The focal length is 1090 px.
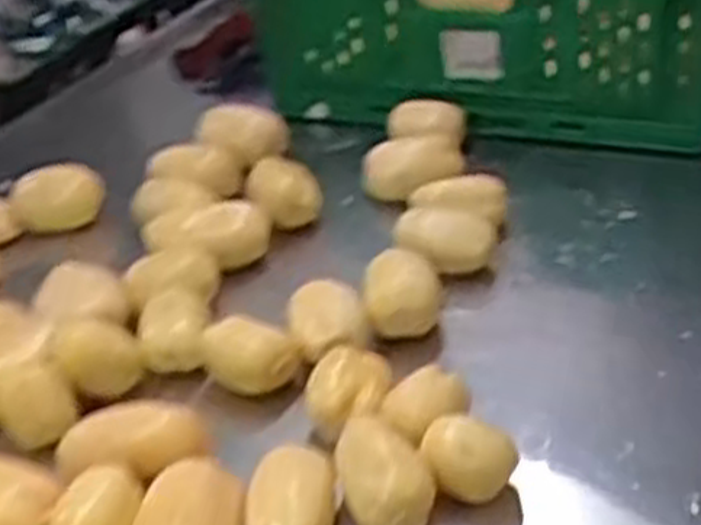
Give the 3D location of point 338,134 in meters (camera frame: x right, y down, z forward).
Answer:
(-0.012, -0.160, 1.415)

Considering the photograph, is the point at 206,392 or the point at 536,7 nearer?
the point at 206,392

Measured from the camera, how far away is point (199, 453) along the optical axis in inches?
33.61

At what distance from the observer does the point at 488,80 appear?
1.280m

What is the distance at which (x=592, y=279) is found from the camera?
42.71 inches

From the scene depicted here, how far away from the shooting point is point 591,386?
986 millimetres

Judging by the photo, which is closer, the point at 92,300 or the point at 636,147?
the point at 92,300

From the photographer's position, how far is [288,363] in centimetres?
96.5

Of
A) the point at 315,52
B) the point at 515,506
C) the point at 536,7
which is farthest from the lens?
the point at 315,52

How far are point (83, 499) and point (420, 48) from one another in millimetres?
698

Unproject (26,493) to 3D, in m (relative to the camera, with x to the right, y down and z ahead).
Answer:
(-0.238, 0.172, 0.828)

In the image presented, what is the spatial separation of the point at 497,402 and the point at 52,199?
0.552 meters

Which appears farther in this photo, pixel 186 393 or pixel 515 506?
pixel 186 393

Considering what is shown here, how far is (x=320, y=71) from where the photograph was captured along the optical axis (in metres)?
1.371

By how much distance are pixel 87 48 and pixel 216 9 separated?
19.5 centimetres

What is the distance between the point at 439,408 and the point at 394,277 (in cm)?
16.1

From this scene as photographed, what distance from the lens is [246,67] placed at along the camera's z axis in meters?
1.449

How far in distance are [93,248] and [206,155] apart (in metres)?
0.163

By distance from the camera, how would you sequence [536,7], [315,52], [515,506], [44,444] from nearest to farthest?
[515,506] < [44,444] < [536,7] < [315,52]

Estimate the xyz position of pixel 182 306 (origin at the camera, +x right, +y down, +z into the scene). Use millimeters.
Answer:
(-150, 42, 1013)

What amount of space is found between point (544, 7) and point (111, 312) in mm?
557

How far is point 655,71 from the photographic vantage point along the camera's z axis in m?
1.222

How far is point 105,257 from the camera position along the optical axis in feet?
4.121
